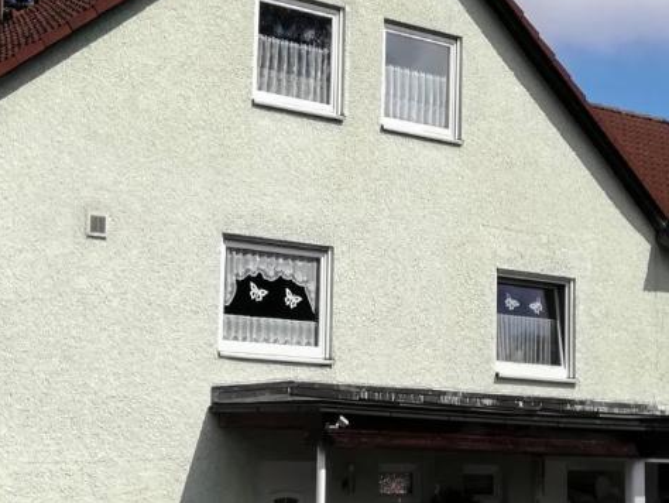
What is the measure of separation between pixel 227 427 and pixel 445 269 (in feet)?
11.7

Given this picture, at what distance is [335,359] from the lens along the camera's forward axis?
16.2 m

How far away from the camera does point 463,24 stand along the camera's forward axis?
17841mm

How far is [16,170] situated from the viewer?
46.4ft

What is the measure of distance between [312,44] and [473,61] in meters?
2.33

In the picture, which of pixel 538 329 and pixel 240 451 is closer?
pixel 240 451

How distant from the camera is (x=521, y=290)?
18.2 m

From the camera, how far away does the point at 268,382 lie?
1546 cm

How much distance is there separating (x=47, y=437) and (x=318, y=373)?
11.0 feet

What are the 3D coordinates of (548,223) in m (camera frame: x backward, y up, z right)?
(-18.27, 0.35, 2.70)

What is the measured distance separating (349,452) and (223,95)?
4.22m

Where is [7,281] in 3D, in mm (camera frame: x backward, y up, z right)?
(-13985, -292, -3159)

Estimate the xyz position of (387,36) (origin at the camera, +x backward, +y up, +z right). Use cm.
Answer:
(-1730, 259, 64)

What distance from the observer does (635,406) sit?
723 inches

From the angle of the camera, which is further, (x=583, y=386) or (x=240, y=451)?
(x=583, y=386)

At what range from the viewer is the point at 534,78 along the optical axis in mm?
18405

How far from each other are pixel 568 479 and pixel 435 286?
299 cm

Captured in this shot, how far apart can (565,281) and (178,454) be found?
6.01m

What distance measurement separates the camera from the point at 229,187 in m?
15.6

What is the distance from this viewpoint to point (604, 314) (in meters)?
18.7
